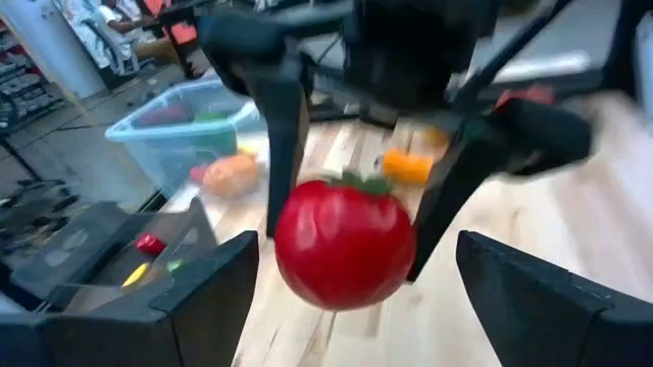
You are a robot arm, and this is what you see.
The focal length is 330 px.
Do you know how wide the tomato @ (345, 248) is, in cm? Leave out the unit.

6.0

